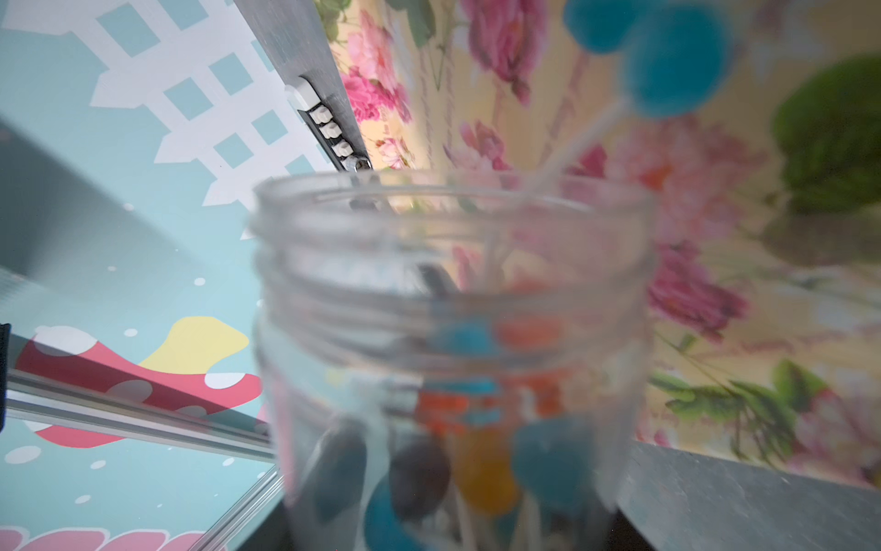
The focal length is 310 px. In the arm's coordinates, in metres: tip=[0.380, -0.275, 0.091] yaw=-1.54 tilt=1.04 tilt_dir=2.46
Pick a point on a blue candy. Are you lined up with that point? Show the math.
Blue candy: pixel (678, 61)
Where the gripper would land, going straight down: (592, 279)
Gap right in the image ≈ -0.018 m (measured in the arm's xy plane; from this camera angle, the point appears right of the landing spot)
Gap up in the image ≈ 0.071 m
Image right, in the arm's axes = (cos(yaw), sin(yaw)) = (cos(-1.54), sin(-1.54)) = (0.031, -1.000)
Image up, in the arm's axes = (-sin(yaw), cos(yaw)) = (1.000, 0.031)
Move = gap right × image right + gap up × image up = -0.018 × (0.031, -1.000) + 0.071 × (1.000, 0.031) = (0.070, 0.020) m
Goal = tip + move = (0.380, -0.275) + (0.070, 0.020) = (0.450, -0.255) m
Distance to move = √(0.070² + 0.020²) = 0.073 m
Lined up (within 0.02 m)? 0.073 ≥ 0.02, so no
